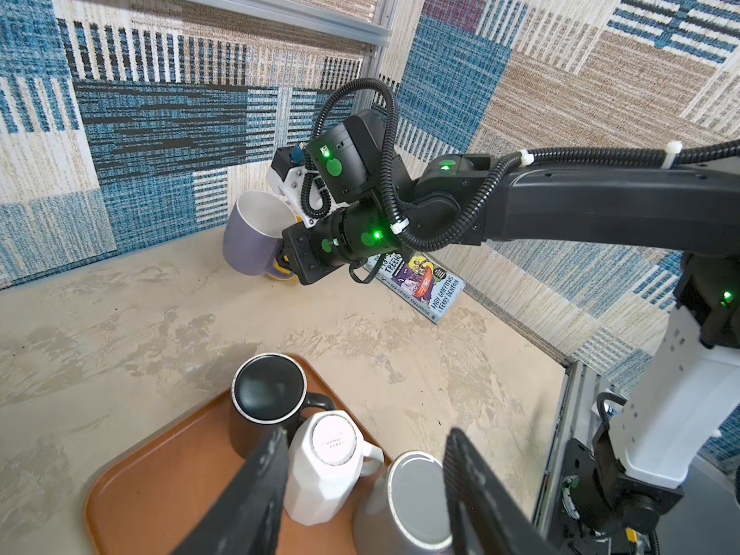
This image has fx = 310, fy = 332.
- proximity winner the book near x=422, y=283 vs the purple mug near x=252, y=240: the purple mug
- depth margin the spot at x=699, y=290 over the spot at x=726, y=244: 1.8 inches
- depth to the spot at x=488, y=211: 10.0 inches
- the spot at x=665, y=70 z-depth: 17.9 inches
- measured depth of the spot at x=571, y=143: 21.8 inches
